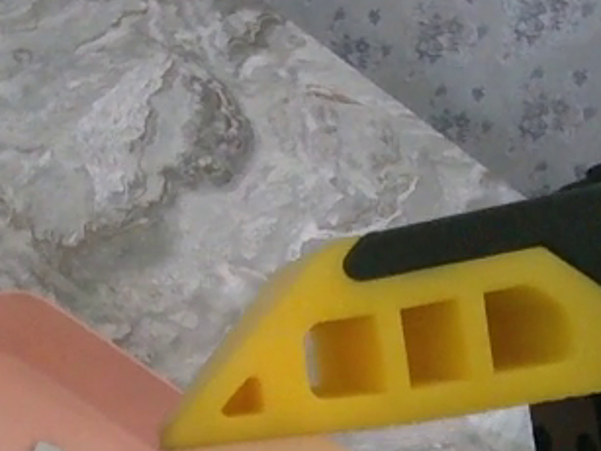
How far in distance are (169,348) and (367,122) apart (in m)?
0.294

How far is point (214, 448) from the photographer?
88mm

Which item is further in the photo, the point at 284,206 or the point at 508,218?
the point at 284,206

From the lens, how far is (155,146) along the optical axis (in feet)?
1.637

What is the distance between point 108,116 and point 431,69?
336 mm

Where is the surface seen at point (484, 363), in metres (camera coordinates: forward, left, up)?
(0.099, -0.024, -0.018)

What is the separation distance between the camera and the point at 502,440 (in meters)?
0.475

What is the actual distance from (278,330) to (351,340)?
1.1 cm

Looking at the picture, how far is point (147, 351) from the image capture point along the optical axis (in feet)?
1.299

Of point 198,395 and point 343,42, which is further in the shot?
point 343,42

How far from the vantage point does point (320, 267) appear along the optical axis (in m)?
0.102

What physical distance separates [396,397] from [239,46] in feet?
1.773

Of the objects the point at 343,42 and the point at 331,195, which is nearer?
the point at 331,195

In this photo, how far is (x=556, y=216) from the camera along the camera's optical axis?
10.0cm

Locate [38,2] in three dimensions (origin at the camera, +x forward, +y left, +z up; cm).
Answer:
(53.4, 17.9, 15.0)

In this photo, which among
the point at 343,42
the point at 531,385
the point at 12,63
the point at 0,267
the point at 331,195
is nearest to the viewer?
the point at 531,385

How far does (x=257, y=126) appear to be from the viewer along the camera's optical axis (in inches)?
22.03

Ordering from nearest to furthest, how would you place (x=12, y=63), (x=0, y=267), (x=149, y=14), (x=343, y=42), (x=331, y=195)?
1. (x=0, y=267)
2. (x=12, y=63)
3. (x=331, y=195)
4. (x=149, y=14)
5. (x=343, y=42)

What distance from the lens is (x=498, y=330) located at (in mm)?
109

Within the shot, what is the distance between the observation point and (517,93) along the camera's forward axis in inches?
27.47

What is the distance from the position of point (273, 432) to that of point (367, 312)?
0.020 meters

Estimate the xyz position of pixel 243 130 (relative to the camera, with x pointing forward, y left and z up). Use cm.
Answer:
(55.0, 4.0, 6.5)

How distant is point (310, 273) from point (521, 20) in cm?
61.8
